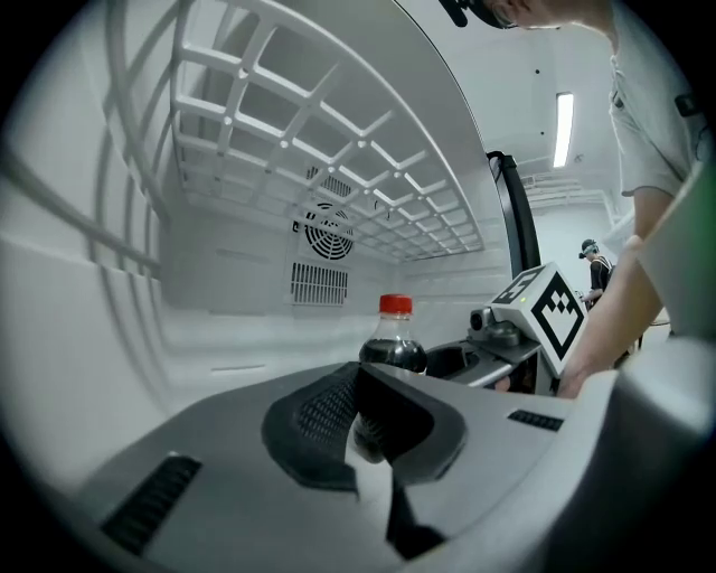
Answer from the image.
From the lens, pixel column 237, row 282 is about 16cm away.
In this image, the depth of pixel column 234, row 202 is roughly 14cm.
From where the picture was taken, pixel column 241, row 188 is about 15cm away.
